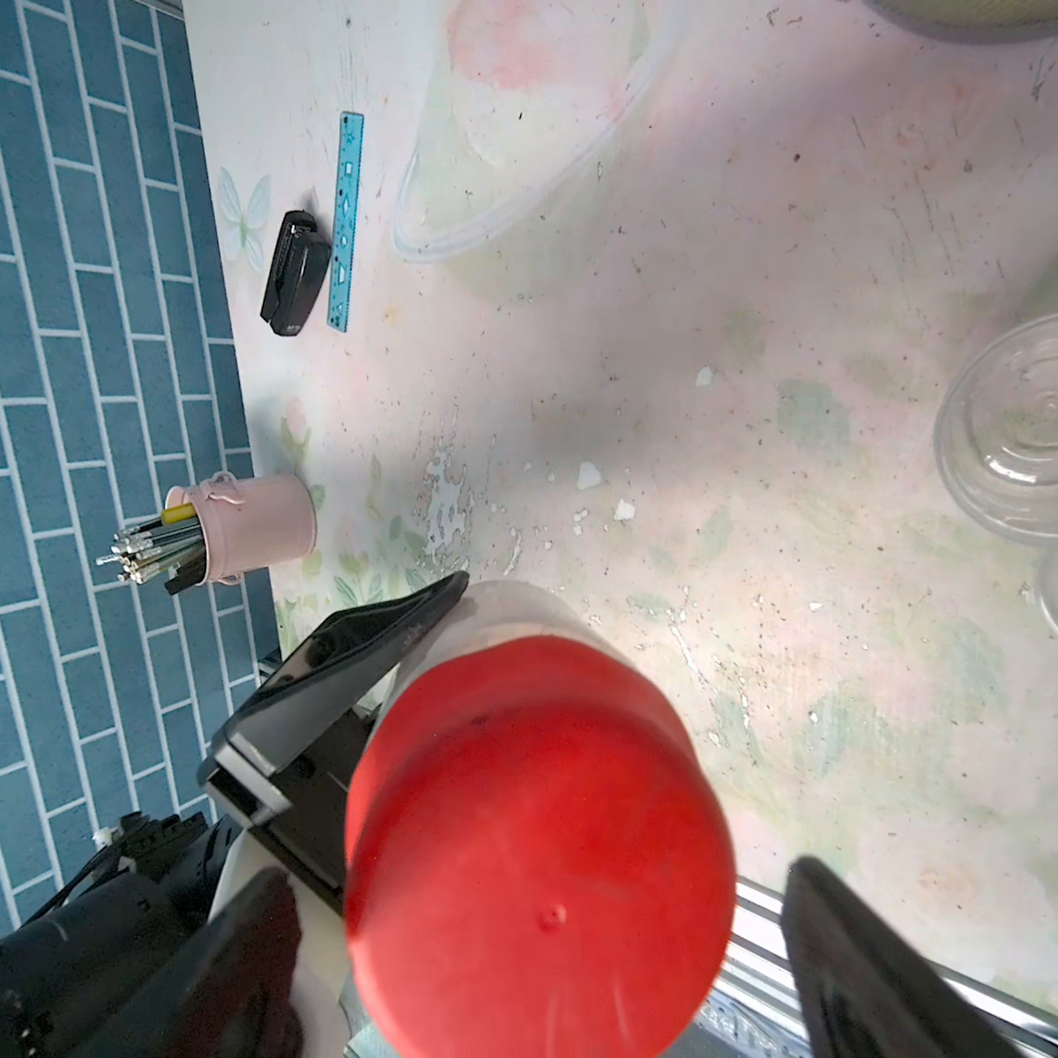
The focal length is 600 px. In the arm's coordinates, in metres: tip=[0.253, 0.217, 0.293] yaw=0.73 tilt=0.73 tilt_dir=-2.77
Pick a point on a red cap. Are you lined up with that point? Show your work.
Red cap: pixel (541, 843)
Going straight down, the gripper lands at: (528, 888)
Error right in the picture ≈ 0.003 m
Error up in the picture ≈ 0.011 m
Picture right, in the arm's axes = (cos(yaw), sin(yaw)) = (cos(0.73), sin(0.73)) = (0.745, 0.667)
Picture up, in the arm's axes = (-sin(yaw), cos(yaw)) = (-0.667, 0.745)
Move = error right × picture right + error up × picture up = 0.003 × (0.745, 0.667) + 0.011 × (-0.667, 0.745) = (-0.005, 0.010) m
New position = tip + move = (0.253, 0.217) + (-0.005, 0.010) = (0.248, 0.227) m
Distance to move = √((-0.005)² + 0.010²) = 0.011 m
Lined up (within 0.02 m)? 0.011 < 0.02, so yes
